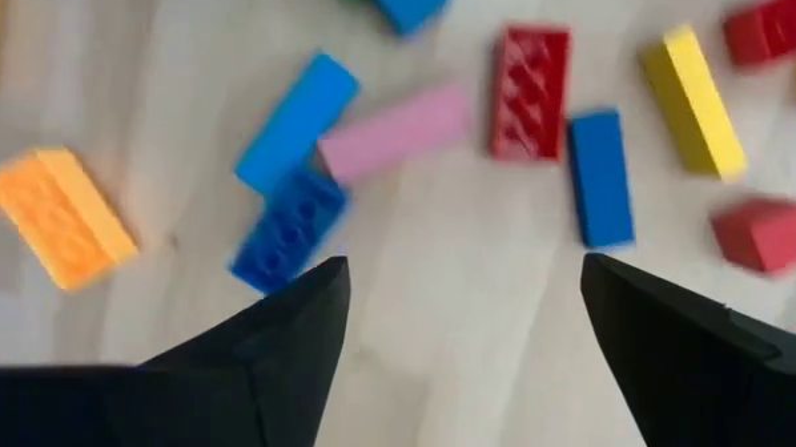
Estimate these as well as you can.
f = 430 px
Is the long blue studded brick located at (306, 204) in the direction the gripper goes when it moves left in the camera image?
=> yes
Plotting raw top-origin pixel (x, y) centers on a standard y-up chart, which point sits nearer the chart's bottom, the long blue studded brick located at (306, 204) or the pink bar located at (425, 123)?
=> the pink bar
